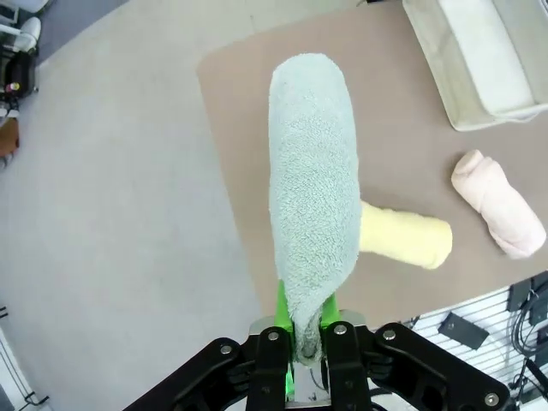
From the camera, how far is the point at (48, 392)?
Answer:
around 88.4 inches
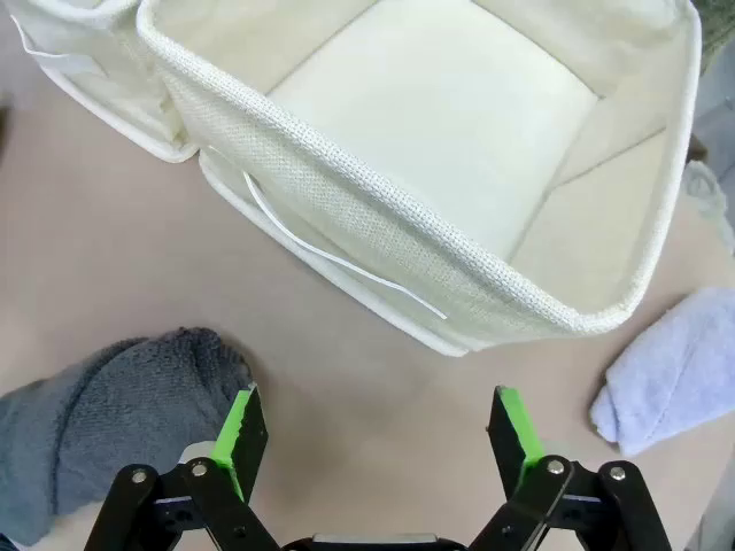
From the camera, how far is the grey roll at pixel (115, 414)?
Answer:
around 8.0 inches
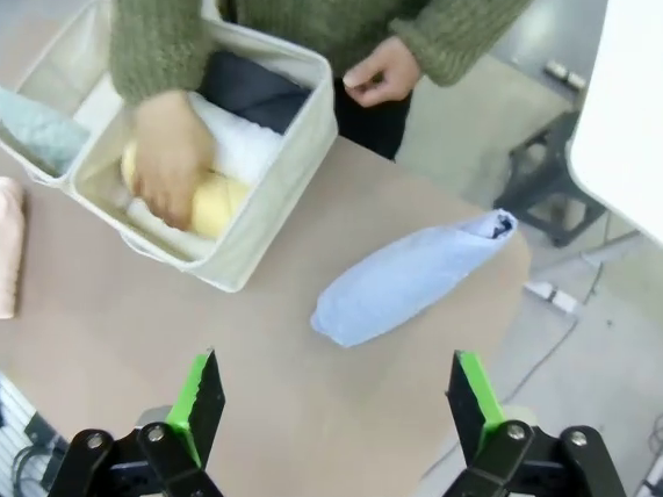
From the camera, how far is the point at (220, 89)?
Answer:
around 20.9 inches
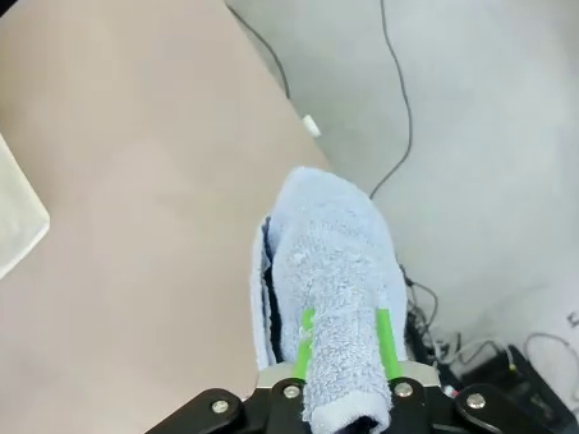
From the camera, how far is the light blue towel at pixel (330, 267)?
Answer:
around 6.1 inches
